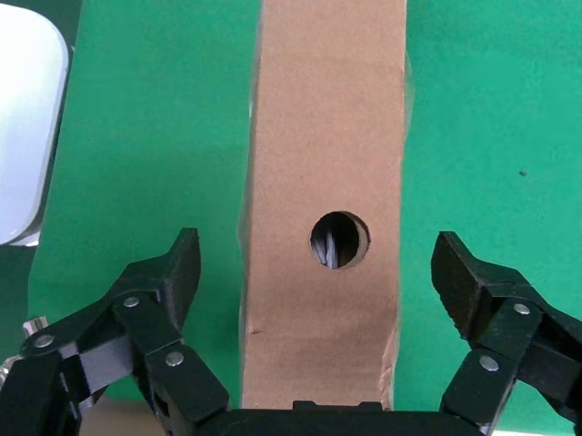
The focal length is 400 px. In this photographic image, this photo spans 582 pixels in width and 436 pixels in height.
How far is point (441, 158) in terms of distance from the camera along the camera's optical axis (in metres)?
0.403

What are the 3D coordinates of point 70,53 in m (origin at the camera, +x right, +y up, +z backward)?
(-0.223, 0.167, -0.401)

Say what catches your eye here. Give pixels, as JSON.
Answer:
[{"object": "box", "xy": [324, 163]}]

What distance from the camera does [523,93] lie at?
408 millimetres

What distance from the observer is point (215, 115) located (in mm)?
383

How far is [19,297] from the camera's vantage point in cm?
39.7

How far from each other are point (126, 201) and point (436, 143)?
31.0cm

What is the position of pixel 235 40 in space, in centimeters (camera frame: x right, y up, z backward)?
(-5.4, 17.3, -38.8)

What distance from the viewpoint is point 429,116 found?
0.403 metres

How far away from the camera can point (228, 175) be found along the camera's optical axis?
381 mm

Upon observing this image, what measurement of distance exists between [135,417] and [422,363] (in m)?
0.275

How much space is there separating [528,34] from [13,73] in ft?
1.718

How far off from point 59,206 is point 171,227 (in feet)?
0.343

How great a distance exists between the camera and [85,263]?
0.368m

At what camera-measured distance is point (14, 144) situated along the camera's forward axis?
38.6cm
